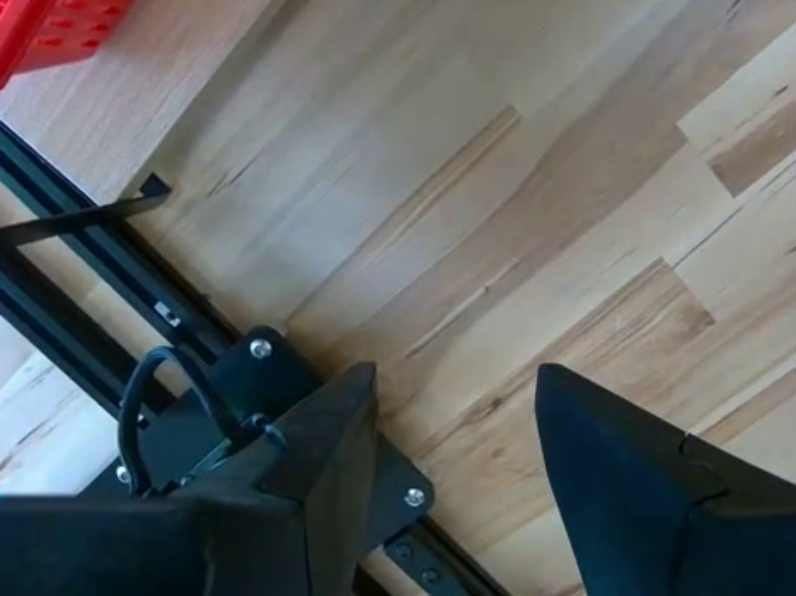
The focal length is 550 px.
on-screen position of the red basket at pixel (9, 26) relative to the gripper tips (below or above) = above
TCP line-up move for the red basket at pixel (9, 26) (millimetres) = left 119, up 73
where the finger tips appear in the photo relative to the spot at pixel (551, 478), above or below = above
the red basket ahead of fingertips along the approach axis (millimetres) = 65
